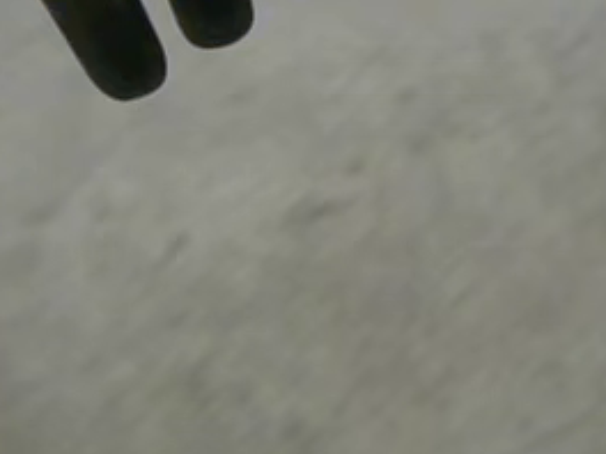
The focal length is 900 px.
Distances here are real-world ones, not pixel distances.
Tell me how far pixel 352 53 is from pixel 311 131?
0.348 feet

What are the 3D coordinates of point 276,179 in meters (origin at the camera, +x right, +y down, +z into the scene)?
(-0.020, -0.039, 0.795)

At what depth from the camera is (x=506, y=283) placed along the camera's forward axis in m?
0.826

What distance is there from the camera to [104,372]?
2.217ft

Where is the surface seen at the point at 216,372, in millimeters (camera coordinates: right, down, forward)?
(-63, 111, 701)

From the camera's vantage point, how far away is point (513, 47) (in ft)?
3.158

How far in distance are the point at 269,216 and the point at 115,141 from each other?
13.4 cm

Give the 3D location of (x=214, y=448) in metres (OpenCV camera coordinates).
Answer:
(-0.063, 0.163, 0.675)

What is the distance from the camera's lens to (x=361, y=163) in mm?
831

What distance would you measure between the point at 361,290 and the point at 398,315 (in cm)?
3.8

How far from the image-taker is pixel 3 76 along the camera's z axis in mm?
755

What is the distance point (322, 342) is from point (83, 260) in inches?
7.54

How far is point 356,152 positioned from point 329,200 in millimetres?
61

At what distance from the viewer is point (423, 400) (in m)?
0.746

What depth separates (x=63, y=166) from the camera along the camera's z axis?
0.738 metres

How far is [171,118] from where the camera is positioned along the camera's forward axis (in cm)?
78.7

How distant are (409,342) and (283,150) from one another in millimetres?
201

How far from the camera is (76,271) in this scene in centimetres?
70.4
